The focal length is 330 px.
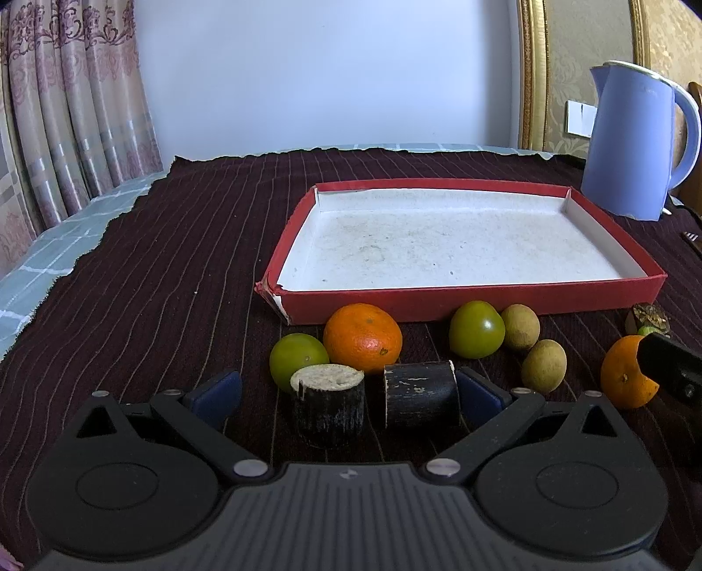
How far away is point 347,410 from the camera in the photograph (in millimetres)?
130

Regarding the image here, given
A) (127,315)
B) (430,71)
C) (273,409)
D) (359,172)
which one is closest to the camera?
(273,409)

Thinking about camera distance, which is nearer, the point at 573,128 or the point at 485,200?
the point at 485,200

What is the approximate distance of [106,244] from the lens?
0.363m

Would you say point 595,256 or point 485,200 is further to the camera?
point 485,200

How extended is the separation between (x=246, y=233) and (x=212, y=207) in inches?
4.78

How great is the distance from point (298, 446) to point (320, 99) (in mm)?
931

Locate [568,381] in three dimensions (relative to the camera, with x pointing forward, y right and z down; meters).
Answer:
(0.159, 0.132, 0.053)

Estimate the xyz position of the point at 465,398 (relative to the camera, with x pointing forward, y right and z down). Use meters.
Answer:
(0.121, 0.047, 0.043)

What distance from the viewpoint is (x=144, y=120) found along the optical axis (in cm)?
91.6

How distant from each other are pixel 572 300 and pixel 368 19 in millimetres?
880

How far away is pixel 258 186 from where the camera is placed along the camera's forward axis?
467mm

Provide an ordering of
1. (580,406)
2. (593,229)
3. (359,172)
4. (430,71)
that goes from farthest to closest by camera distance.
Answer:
1. (430,71)
2. (359,172)
3. (593,229)
4. (580,406)

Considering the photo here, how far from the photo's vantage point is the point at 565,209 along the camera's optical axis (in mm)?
328

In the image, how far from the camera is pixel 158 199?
487 mm

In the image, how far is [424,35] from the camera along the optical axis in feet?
2.160

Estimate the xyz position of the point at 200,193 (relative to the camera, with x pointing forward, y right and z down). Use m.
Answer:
(0.477, -0.239, -0.159)

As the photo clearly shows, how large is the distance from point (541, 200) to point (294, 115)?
788 mm

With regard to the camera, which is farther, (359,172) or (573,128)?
(573,128)

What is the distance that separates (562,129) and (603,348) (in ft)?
2.456

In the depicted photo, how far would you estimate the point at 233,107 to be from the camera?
0.880 metres

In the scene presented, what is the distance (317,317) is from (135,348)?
0.463 ft

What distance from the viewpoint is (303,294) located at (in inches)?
7.57
